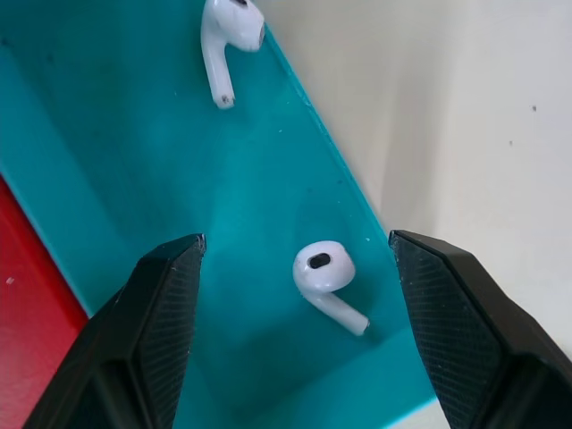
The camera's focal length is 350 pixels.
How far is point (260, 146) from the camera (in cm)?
12.7
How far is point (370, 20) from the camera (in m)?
0.126
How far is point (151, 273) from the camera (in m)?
0.072
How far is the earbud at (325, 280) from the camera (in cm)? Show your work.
Physical size ≈ 2.8 cm
Endpoints: (315, 242), (337, 322)
Size in pixels = √((337 - 315)² + (322 - 242)²) = 83 px
Depth = focal length · physical size / size in pixels = 350 · 2.8 / 83 = 11.8 cm
